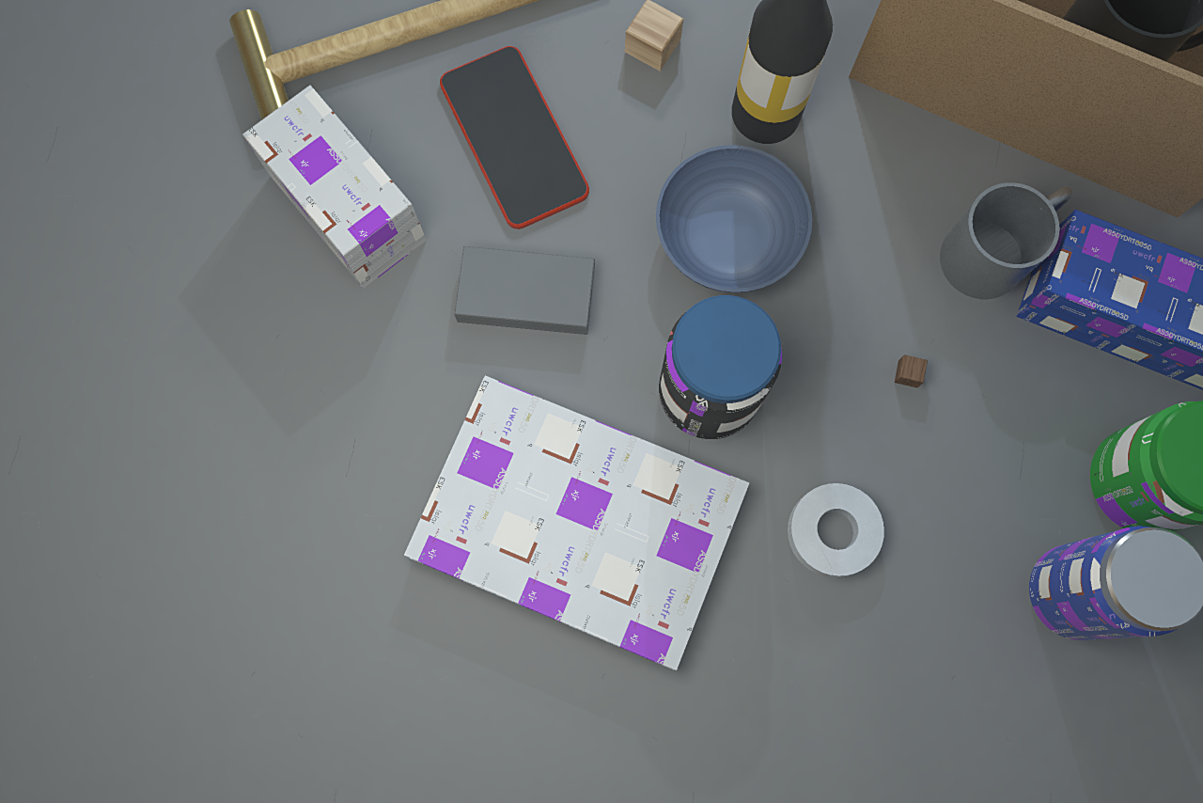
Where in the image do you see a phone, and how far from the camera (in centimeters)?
(514, 137), 98.2 centimeters

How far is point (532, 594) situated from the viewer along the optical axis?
87.6 cm

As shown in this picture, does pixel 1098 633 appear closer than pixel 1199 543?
Yes

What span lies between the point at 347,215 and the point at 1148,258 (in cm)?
61.7

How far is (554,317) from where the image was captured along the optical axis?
931mm

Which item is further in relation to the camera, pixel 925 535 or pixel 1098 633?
pixel 925 535

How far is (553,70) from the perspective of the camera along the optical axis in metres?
1.005

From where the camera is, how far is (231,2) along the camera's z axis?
101.9cm

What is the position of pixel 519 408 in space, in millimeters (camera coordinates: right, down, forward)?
(-64, 6, 909)

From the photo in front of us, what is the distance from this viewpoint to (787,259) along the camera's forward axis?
94.4cm

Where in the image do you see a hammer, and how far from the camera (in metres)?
[345,43], 0.983 metres

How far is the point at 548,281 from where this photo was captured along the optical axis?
0.937 meters

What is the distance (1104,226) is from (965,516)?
250 mm

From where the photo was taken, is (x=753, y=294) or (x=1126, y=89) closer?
(x=1126, y=89)

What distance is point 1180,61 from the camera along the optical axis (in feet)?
3.299

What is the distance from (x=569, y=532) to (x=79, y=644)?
388 mm

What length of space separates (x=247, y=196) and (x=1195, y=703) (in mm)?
858

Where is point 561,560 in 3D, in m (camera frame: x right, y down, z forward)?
(-0.030, 0.121, 0.882)

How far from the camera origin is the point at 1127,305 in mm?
887
